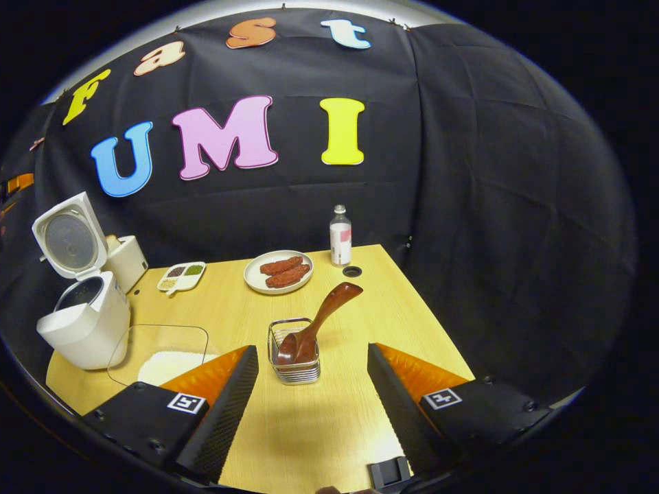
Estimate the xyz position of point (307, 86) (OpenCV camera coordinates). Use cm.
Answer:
(-5.8, -63.6, 57.3)

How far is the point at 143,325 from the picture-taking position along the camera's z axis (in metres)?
0.394

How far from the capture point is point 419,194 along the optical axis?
33.83 inches

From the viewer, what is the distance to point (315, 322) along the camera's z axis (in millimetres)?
296

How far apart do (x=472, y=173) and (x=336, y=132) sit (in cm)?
49.9

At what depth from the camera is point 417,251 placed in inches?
36.65

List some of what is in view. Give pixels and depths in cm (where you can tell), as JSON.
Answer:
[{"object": "table", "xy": [316, 418], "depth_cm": 23.6}, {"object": "wooden spoon", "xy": [319, 322], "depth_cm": 29.5}, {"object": "chopstick holder", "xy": [295, 360], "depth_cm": 27.4}, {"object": "rice cooker", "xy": [84, 312]}]

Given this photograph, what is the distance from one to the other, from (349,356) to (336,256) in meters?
0.336

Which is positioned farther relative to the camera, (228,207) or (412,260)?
(412,260)

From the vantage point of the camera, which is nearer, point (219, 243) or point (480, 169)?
point (480, 169)

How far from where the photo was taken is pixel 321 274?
2.028 feet

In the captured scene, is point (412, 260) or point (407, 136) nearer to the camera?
point (407, 136)

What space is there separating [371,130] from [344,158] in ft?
0.550

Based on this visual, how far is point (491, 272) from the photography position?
0.594 metres

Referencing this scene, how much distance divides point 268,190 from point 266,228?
162mm

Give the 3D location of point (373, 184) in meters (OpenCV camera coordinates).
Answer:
(0.173, -0.272, 0.809)

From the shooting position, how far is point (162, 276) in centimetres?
61.7

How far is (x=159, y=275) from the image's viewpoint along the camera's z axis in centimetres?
62.6
